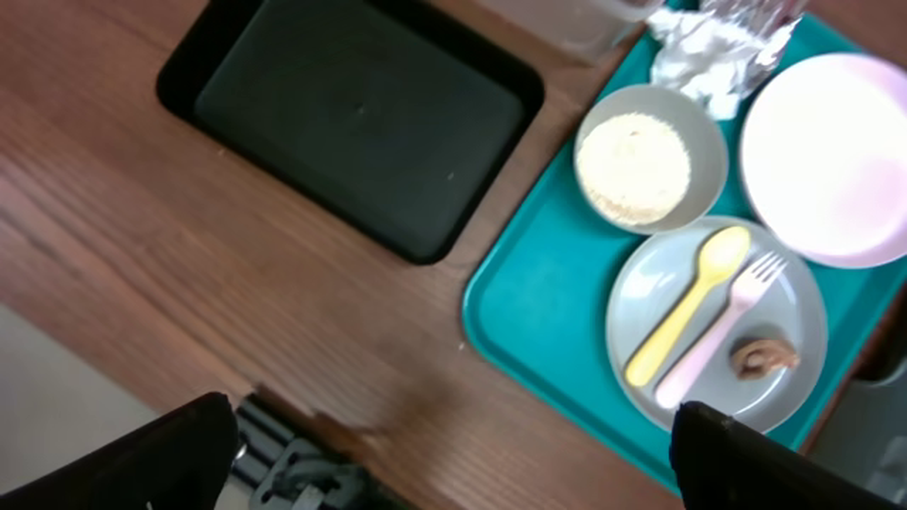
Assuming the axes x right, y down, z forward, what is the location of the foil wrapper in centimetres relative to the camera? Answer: [21.7, -17.5, 37.0]
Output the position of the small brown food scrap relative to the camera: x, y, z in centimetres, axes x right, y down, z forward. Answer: [25.5, 8.3, 37.8]
